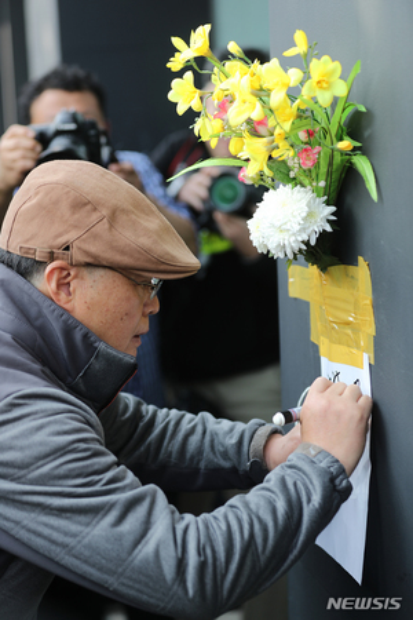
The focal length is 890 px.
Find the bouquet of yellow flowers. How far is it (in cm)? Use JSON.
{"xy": [277, 138], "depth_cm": 102.6}
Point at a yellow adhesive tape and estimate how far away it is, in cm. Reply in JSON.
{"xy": [337, 310], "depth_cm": 114.6}
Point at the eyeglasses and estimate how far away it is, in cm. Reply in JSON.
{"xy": [150, 284], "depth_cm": 115.6}
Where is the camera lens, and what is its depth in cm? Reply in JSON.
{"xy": [227, 193], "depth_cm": 186.8}
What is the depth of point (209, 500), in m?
1.936
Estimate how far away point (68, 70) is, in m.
1.851
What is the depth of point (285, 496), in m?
1.023
